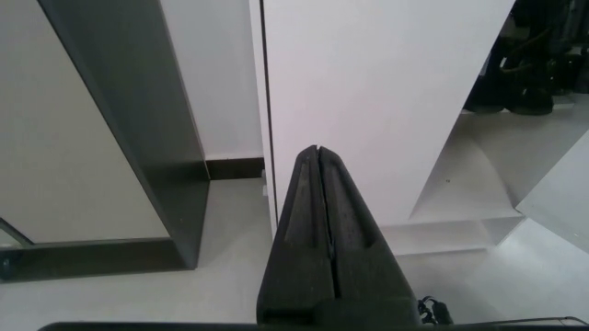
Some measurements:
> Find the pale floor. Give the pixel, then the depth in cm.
(230, 216), 56 cm
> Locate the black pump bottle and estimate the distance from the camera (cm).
I can't find the black pump bottle in this picture.
